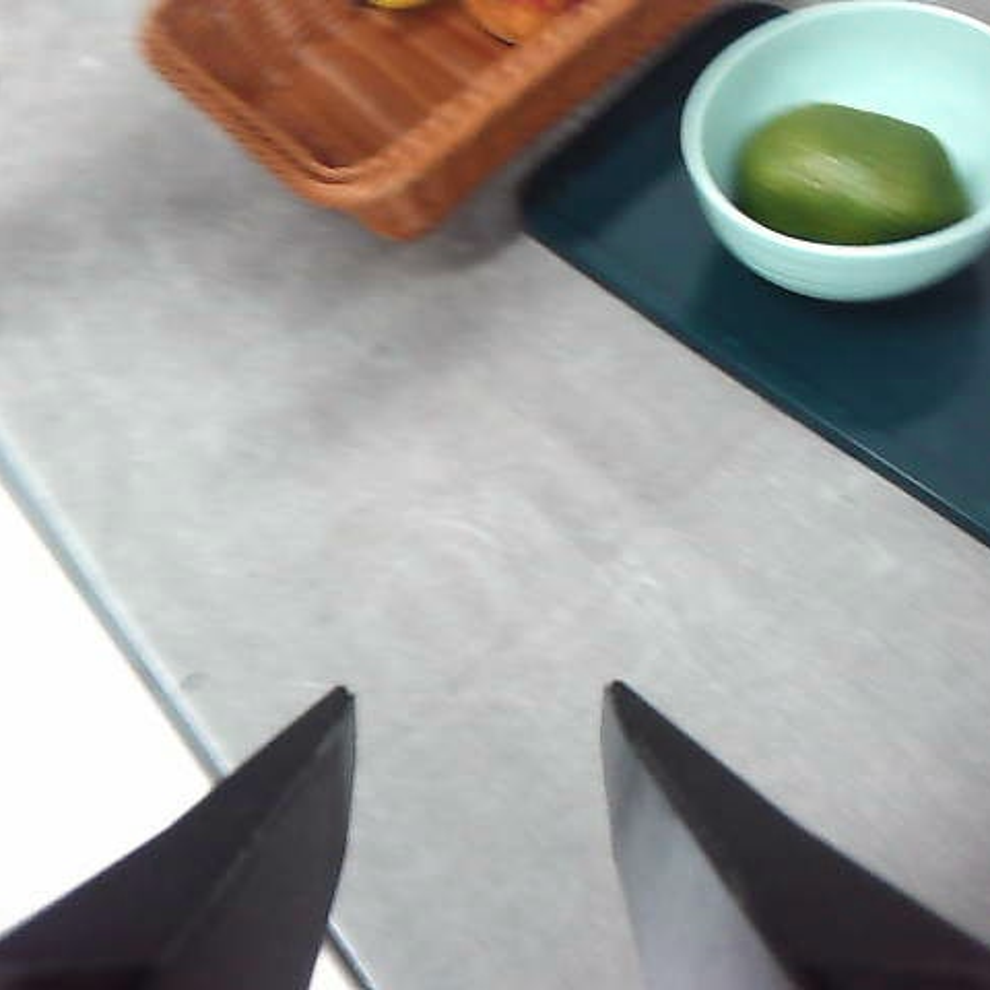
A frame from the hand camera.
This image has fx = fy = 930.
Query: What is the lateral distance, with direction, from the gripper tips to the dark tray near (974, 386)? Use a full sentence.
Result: Measured left/right from the fingertips, the dark tray near (974, 386) sits 17.8cm right.
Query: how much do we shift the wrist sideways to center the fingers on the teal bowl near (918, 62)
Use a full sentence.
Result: The side offset from the fingertips to the teal bowl near (918, 62) works out to 16.7cm right.
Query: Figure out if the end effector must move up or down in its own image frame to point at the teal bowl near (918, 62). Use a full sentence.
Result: Judging by the wrist camera, the tool tip reaches alignment with the teal bowl near (918, 62) by moving up.
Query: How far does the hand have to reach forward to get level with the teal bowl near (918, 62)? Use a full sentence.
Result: The axial distance from the jaws to the teal bowl near (918, 62) is 28.3cm.
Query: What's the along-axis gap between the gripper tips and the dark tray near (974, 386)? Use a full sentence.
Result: Along the tool axis, the dark tray near (974, 386) sits beyond the tool tip by 22.0cm.
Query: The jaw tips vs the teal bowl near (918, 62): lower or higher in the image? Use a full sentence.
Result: In the image, the jaw tips appear lower than the teal bowl near (918, 62).
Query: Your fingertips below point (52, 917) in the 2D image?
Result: No.
